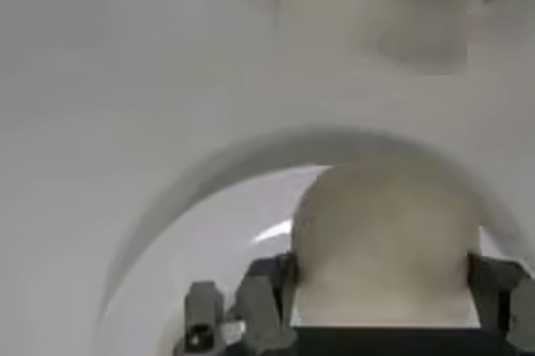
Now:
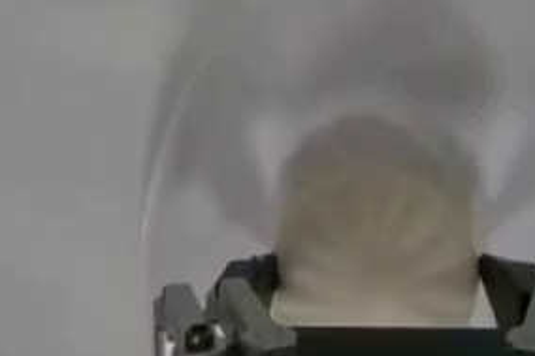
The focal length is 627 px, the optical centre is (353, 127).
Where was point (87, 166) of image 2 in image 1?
[62, 319]
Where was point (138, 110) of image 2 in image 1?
[94, 288]
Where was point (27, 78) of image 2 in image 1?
[32, 267]
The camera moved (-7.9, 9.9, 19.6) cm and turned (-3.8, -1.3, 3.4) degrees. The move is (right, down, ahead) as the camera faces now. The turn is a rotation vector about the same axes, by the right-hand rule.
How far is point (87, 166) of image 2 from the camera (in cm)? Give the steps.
In image 1: (62, 319)
Lens distortion: small
Corrected for the turn = (62, 319) rotated by (3.8, 1.3, -3.4) degrees = (95, 289)
Parallax in y = 289 − 166 = 123 px
Pixels from centre = 289 − 127 = 162 px
Depth = (focal length × move down − pixels from centre × move ahead) ÷ parallax = (627 × 9.9 − 162 × 19.6) ÷ 123 = (6207.3 − 3175.2) ÷ 123 = 3032.1 ÷ 123 = 24.7 cm
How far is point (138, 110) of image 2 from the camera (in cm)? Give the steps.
In image 1: (94, 288)
Lens distortion: small
Corrected for the turn = (94, 288) rotated by (3.8, 1.3, -3.4) degrees = (123, 257)
Parallax in y = 257 − 110 = 147 px
Pixels from centre = 257 − 127 = 130 px
Depth = (focal length × move down − pixels from centre × move ahead) ÷ parallax = (627 × 9.9 − 130 × 19.6) ÷ 147 = (6207.3 − 2548) ÷ 147 = 3659.3 ÷ 147 = 24.9 cm
